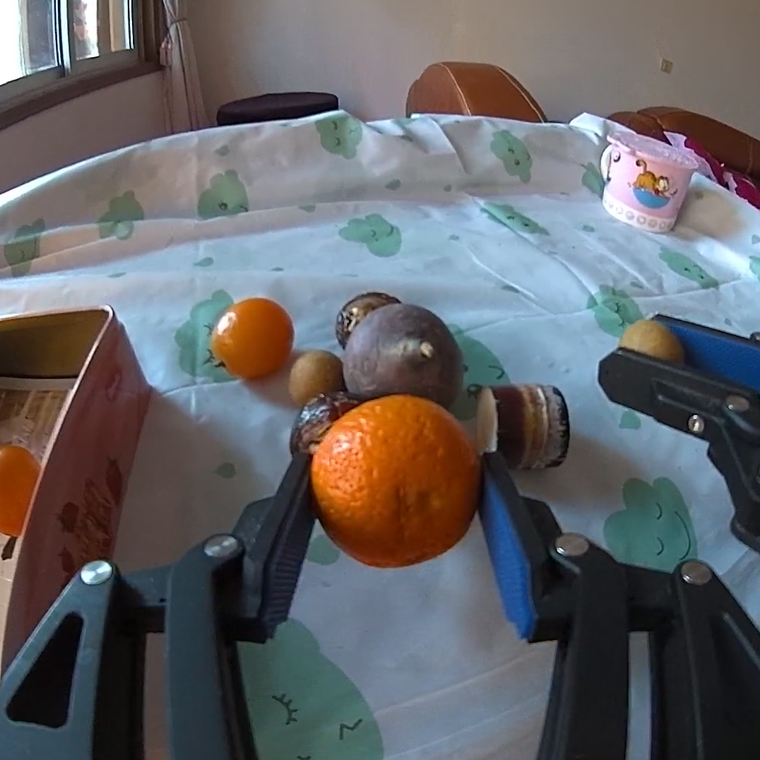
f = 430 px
Operator: Tearing strips off a print of this image starting at its bottom, which of the pink cartoon cup or the small orange fruit at pixel column 395, row 469 is torn away first?
Robot: The small orange fruit.
Operator: To centre the pink cartoon cup in a zoomed-in view, which direction should the view window pan, right or left?
Robot: Right.
Operator: Trimming the picture strip by strip from its bottom, does the pink cartoon cup survive longer than the purple-brown fruit at pixel column 402, row 351?
Robot: Yes.
Operator: Which of the small orange fruit at pixel column 395, row 469 or the pink cartoon cup could the wrist camera touch with a longer straight move?
Robot: The pink cartoon cup.
Operator: In the camera's image, would moving the pink cartoon cup straight to the left head it toward the purple-brown fruit at pixel column 402, row 351?
Robot: Yes.
Operator: If a gradient fades the image to black at its bottom edge, which of the small orange fruit at pixel column 395, row 469 or the purple-brown fruit at pixel column 402, row 351 would be dimmed more?
Robot: The small orange fruit.
